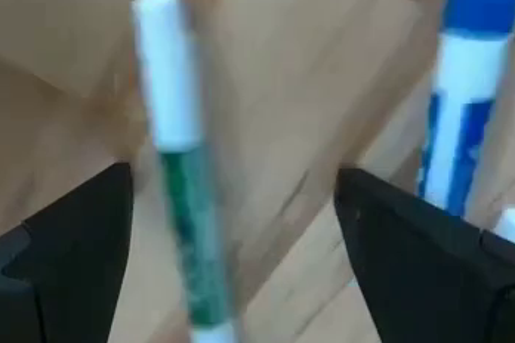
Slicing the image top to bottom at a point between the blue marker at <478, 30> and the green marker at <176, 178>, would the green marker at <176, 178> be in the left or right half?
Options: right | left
left
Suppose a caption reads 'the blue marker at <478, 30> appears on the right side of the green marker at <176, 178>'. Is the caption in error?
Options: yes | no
no
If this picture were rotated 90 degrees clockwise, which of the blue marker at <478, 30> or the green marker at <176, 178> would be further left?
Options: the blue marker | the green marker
the green marker
